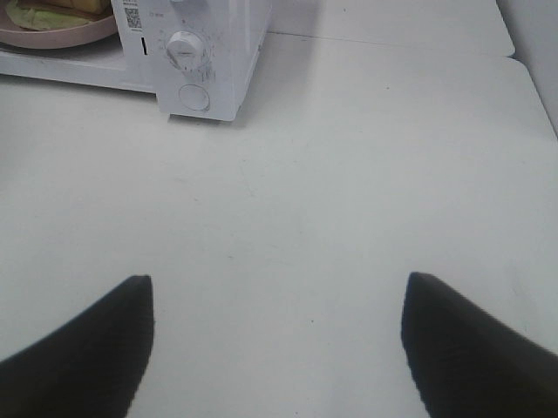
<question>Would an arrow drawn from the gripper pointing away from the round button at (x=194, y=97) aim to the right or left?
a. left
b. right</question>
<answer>b. right</answer>
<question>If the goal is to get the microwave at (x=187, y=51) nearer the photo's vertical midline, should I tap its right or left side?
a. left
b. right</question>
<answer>a. left</answer>
